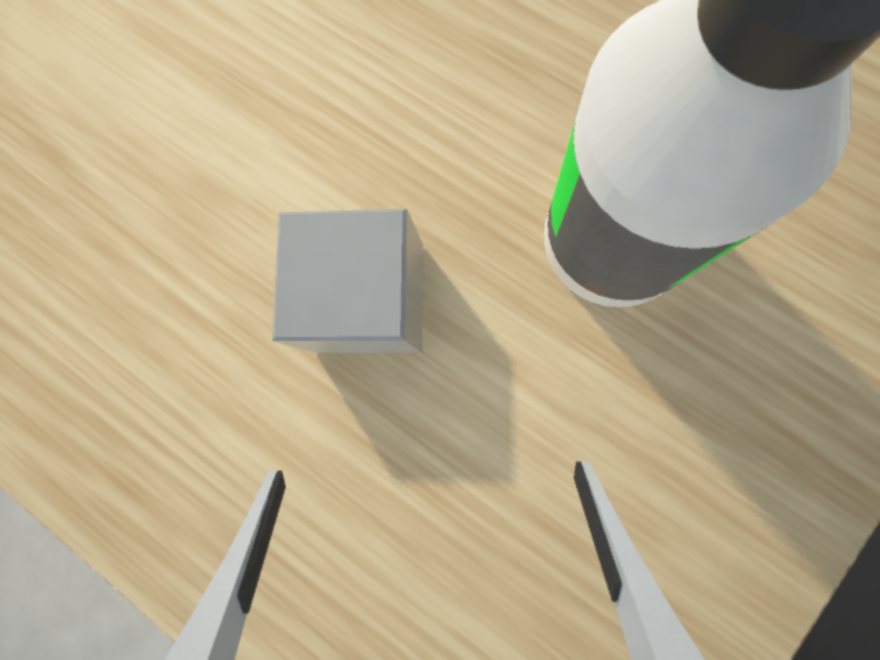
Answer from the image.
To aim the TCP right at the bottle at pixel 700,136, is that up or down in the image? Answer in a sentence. Seen from the hand camera, aiming at the bottle at pixel 700,136 calls for a shift up.
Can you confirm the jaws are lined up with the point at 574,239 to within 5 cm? Nope
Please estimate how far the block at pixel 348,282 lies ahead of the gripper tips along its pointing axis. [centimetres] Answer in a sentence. Along the tool axis, the block at pixel 348,282 sits beyond the tool tip by 6.0 cm.
